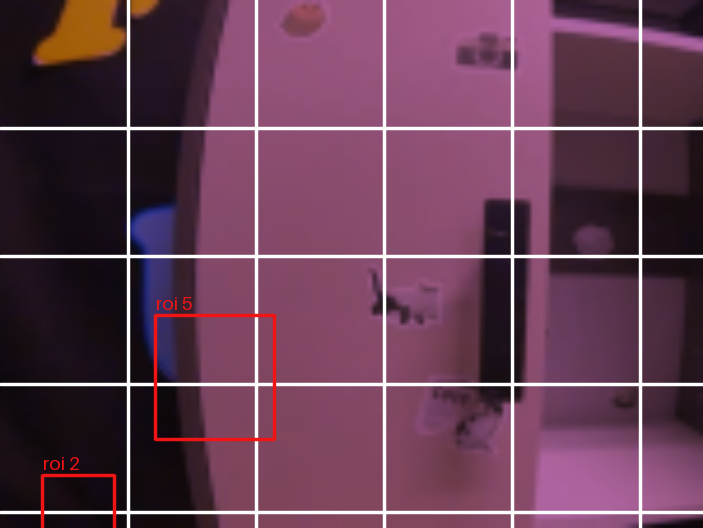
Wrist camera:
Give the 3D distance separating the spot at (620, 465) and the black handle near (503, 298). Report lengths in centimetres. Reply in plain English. The direct distance between the spot at (620, 465) and the black handle near (503, 298) works out to 31.8 cm.
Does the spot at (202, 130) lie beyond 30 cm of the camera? yes
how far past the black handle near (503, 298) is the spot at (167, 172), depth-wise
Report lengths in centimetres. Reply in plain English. The spot at (167, 172) is farther from the camera than the black handle near (503, 298) by 45.3 cm.
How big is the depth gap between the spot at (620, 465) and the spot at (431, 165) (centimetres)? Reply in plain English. The offset in depth of the spot at (620, 465) relative to the spot at (431, 165) is 11.8 cm.
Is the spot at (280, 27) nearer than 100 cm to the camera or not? yes
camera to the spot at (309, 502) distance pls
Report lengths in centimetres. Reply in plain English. The spot at (309, 502) appears at a camera distance of 39.7 cm.
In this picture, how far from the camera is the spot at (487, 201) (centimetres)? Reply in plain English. The distance from the camera to the spot at (487, 201) comes out to 34.6 cm.
